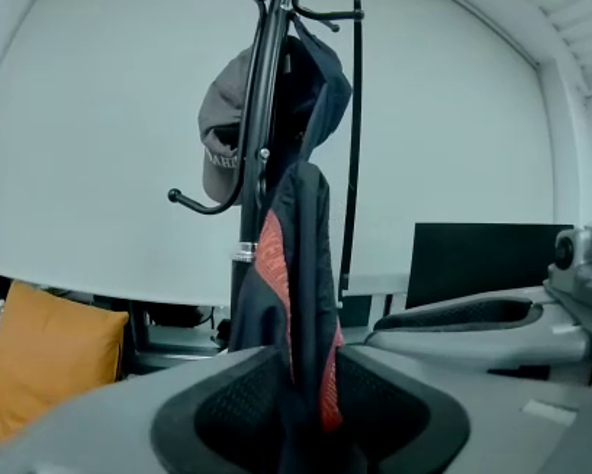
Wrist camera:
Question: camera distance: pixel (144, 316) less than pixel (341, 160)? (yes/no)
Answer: No.

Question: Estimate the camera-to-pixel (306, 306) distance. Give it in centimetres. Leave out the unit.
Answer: 13.7

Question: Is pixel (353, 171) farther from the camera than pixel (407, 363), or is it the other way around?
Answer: pixel (353, 171)

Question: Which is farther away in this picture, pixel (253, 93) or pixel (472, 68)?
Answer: pixel (472, 68)

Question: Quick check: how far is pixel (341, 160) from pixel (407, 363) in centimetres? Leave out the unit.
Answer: 68.9

